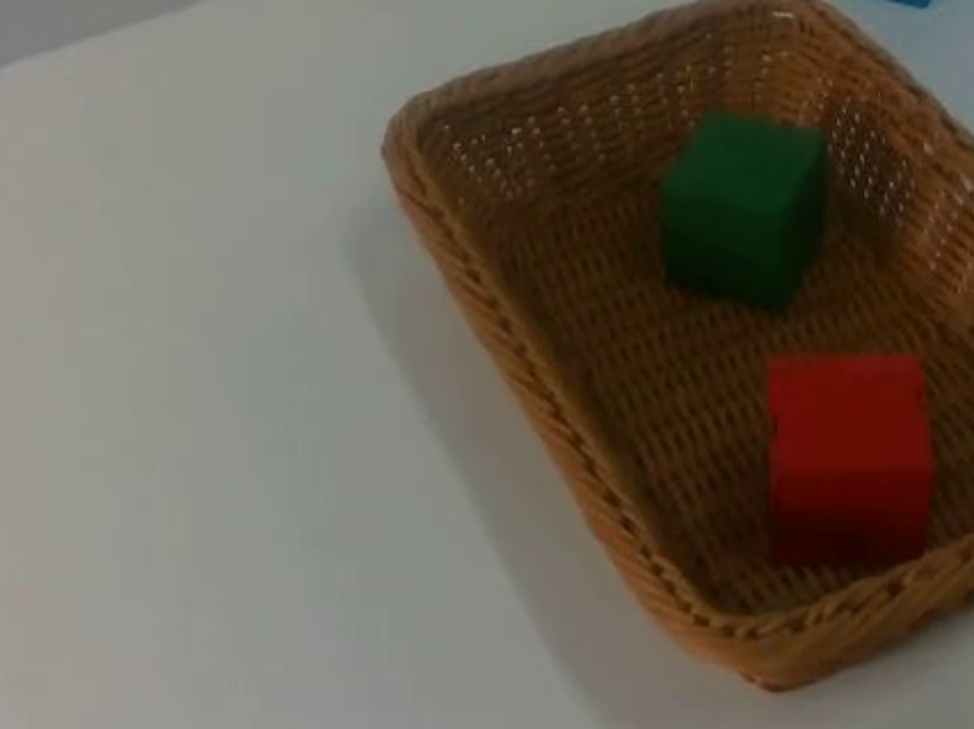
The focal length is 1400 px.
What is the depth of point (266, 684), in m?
0.454
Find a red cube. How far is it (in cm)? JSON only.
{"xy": [847, 414], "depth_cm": 43.5}
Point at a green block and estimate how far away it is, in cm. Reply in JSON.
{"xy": [746, 186], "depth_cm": 50.7}
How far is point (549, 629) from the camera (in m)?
0.462
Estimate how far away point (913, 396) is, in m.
0.438
